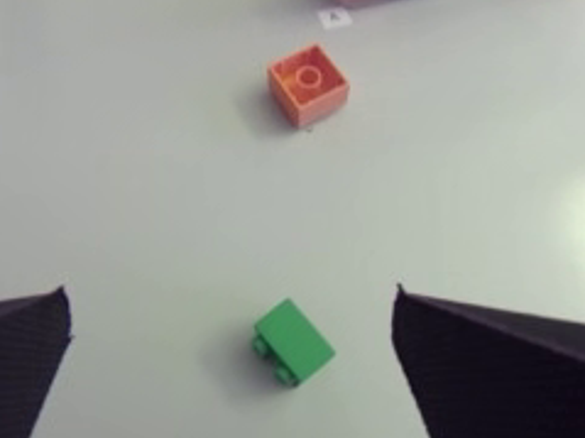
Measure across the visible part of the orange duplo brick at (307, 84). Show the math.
Physical span ≈ 3.9 cm
Opposite edges: (292, 53), (324, 117)
Apparent span = sqrt((324 - 292)^2 + (117 - 53)^2) = 72 px
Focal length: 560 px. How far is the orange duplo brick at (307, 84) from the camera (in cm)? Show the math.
Depth = focal length * physical span / apparent span = 560 * 3.9 / 72 = 30.3 cm
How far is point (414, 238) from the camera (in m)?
0.264
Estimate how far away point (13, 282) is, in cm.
27.0
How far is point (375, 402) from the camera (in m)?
0.231
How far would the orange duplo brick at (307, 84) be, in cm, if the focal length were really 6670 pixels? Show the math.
Depth = focal length * physical span / apparent span = 6670 * 3.9 / 72 = 361.3 cm
